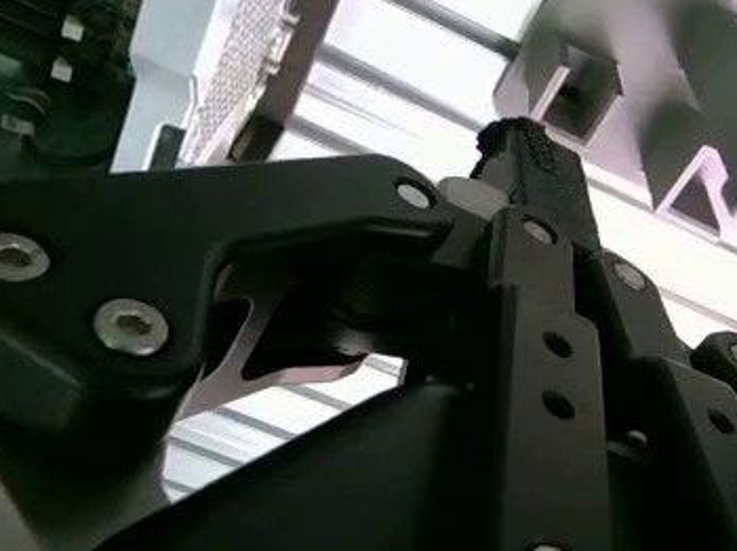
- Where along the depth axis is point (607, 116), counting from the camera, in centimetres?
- Somewhere near 32.8 centimetres.
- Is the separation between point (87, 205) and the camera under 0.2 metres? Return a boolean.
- true
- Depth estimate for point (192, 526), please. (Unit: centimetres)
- Around 6.8 centimetres.
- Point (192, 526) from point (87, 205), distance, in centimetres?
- Just about 3.9 centimetres.
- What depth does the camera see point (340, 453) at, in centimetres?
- It's 7.9 centimetres away.
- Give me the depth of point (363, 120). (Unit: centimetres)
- Looks like 39.5 centimetres.
